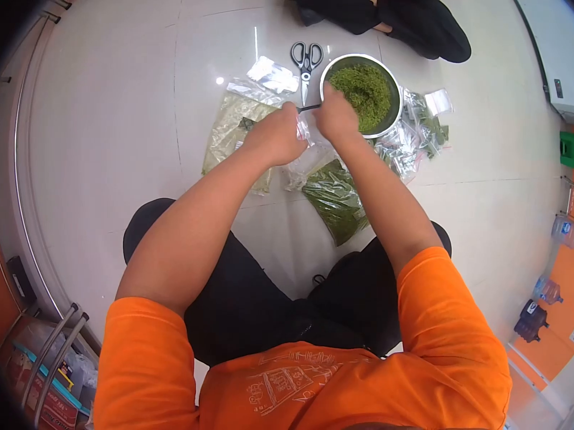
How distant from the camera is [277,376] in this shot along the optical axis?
209 mm

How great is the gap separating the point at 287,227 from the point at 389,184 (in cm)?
35.7

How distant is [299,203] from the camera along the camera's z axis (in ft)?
2.004

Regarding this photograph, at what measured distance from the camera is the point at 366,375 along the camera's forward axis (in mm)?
178

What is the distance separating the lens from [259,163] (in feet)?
0.914

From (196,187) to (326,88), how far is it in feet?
1.079

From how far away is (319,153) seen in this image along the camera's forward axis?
569 mm

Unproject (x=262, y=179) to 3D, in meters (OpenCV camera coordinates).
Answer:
(-0.060, -0.088, 0.542)

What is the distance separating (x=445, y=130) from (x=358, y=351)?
0.738m

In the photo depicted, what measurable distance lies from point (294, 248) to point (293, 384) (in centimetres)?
46.4

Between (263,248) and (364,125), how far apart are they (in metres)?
0.444

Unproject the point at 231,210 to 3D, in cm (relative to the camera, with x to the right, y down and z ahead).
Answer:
(-6.8, -0.6, 26.6)

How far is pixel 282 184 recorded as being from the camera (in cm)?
58.7

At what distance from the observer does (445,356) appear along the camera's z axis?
0.149 m

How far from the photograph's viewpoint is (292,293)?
2.229 ft

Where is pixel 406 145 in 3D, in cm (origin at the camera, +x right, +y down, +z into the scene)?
(35.0, -21.3, 56.6)

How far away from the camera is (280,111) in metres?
0.334

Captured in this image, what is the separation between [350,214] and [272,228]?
0.217m
